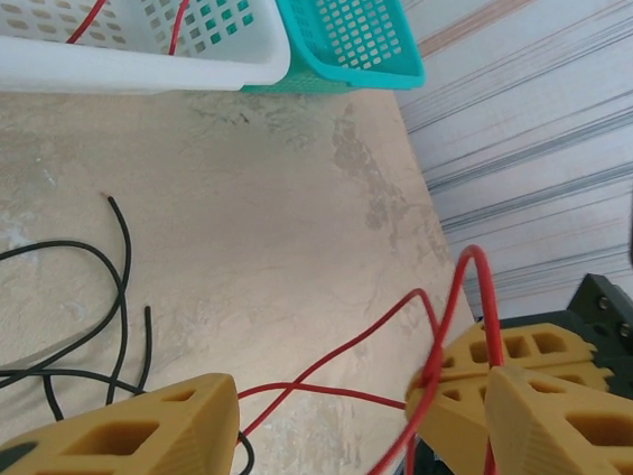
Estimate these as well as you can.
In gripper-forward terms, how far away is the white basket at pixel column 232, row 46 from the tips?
256 millimetres
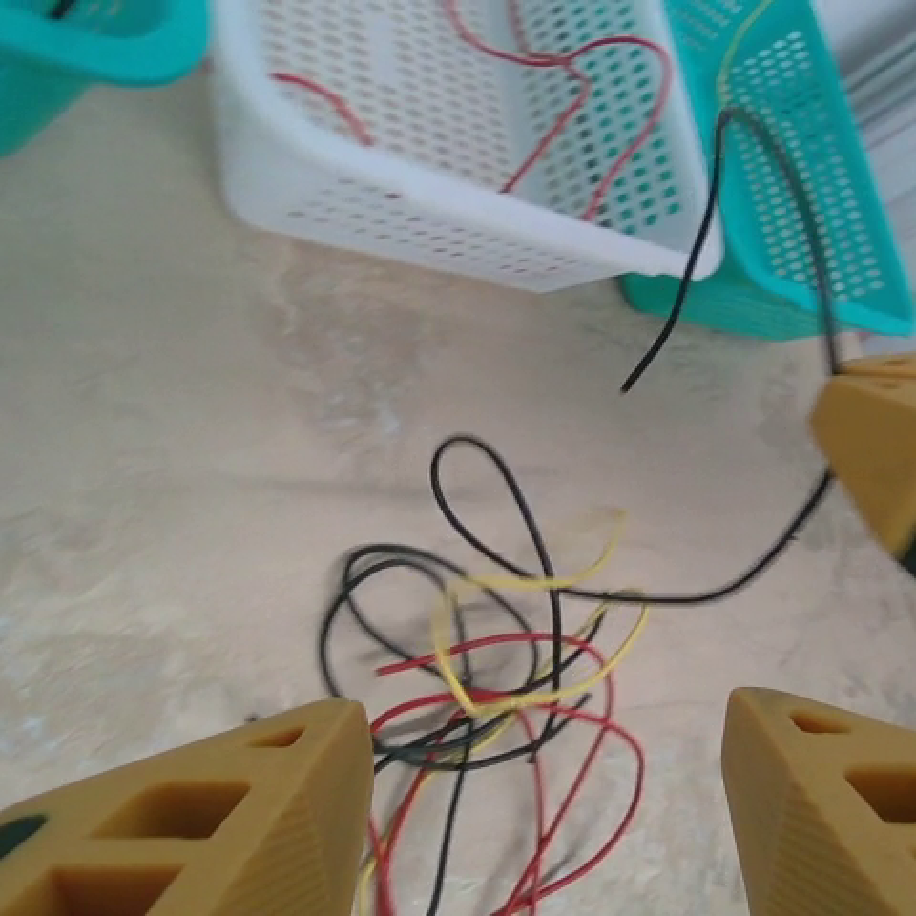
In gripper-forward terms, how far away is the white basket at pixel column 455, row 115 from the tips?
414 millimetres
